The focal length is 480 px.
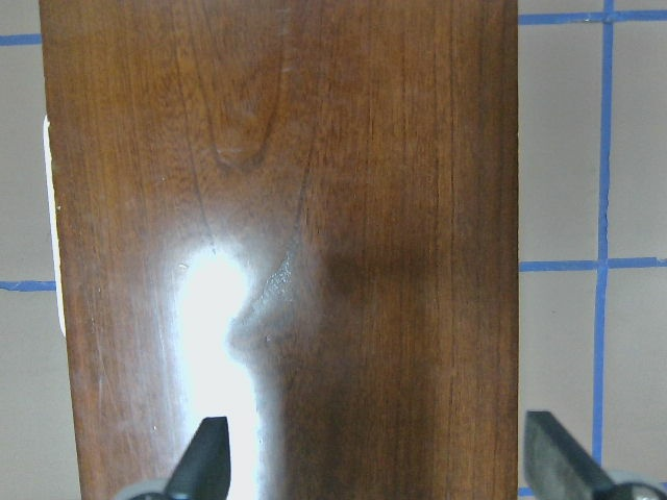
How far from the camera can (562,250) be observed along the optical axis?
0.485 m

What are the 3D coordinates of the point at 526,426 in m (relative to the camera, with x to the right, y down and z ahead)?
(0.056, 0.052, 0.143)

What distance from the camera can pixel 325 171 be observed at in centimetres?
26.8

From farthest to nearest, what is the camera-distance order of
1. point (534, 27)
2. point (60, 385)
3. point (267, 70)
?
point (60, 385), point (534, 27), point (267, 70)

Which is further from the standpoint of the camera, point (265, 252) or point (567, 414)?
point (567, 414)

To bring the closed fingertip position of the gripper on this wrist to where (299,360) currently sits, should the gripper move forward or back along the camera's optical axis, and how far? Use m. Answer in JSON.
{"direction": "forward", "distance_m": 0.117}

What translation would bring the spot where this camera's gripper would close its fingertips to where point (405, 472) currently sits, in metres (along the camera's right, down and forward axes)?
(0.028, 0.072, 0.124)

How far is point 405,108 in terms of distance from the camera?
10.41 inches

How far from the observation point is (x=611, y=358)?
19.53 inches

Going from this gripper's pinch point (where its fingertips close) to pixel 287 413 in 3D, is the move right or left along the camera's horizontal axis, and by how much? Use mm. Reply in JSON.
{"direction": "left", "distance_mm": 41}

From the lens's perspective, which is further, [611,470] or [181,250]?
[611,470]

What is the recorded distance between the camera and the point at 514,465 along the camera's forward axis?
283mm

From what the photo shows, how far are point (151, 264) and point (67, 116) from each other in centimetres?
9.3

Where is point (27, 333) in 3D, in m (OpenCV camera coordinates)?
(-0.318, 0.084, 0.496)

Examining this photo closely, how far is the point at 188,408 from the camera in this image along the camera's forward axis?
0.920 ft

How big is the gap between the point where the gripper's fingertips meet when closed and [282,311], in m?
0.125

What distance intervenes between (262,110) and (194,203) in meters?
0.064

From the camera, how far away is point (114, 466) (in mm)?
283

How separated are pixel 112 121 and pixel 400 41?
0.164 m

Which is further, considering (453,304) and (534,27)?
(534,27)

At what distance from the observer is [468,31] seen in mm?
261

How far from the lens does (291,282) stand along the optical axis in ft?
0.897

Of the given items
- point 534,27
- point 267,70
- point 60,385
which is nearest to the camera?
point 267,70

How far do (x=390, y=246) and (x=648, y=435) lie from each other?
1.396 ft

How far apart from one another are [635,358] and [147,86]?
0.513m

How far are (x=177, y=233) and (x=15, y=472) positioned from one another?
425 millimetres

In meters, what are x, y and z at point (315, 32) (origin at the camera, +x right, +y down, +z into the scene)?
(-0.011, -0.119, 0.261)
